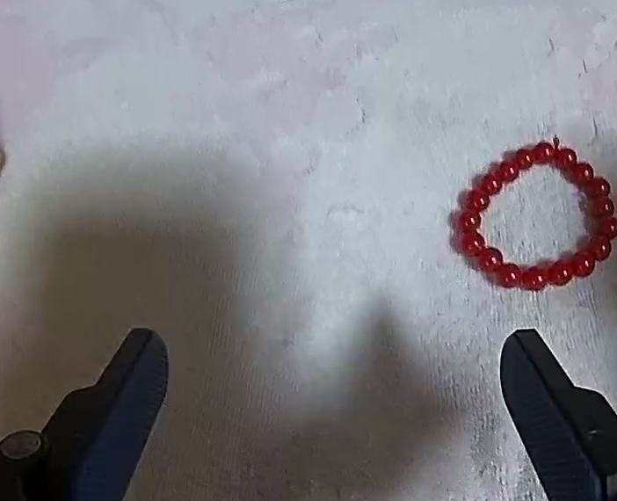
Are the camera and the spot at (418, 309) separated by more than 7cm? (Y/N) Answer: Y
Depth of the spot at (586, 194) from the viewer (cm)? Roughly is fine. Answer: 19cm
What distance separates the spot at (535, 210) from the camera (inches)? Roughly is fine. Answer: 8in
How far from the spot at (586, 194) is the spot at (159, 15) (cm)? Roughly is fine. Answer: 23cm
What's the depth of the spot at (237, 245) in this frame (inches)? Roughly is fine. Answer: 7in
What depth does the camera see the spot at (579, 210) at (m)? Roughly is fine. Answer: 0.19m
